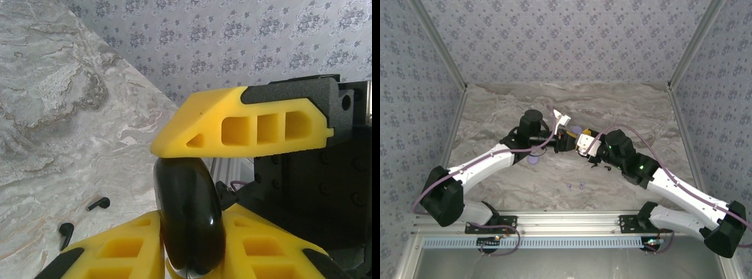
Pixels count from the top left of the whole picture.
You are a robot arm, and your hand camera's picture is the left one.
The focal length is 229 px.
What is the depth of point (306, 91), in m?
0.083
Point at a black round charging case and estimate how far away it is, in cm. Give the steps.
Pixel: (189, 215)
Edge pixels: (163, 221), (221, 210)
Size in the image = √((221 - 163)² + (221 - 210)²) = 59 px
Actual size ≈ 1.9 cm
Distance from the camera = focal length · actual size / size in the image = 229 · 1.9 / 59 = 7.4 cm
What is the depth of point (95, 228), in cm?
30.9
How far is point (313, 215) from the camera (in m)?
0.120
